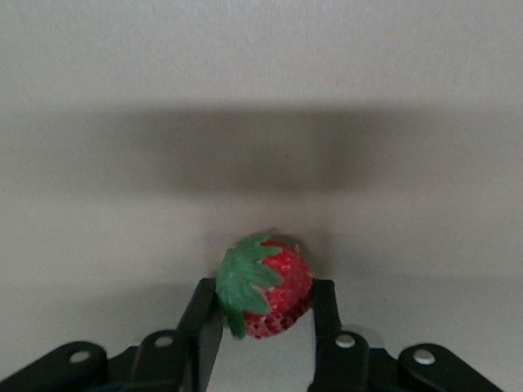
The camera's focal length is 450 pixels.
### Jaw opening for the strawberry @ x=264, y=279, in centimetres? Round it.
3 cm

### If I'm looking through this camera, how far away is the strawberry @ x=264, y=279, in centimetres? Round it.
14 cm

